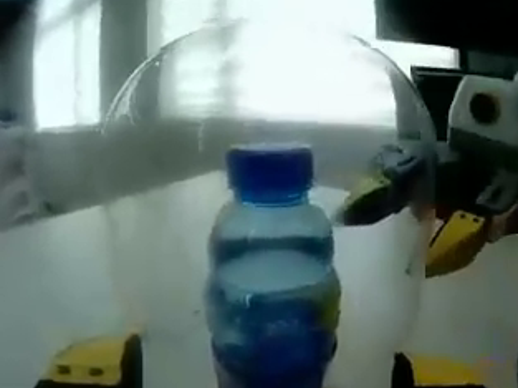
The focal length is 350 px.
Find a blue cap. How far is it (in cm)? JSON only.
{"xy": [267, 173], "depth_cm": 15.0}
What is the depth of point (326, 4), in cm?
139.8
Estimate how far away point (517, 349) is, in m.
0.294
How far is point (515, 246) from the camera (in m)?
0.573
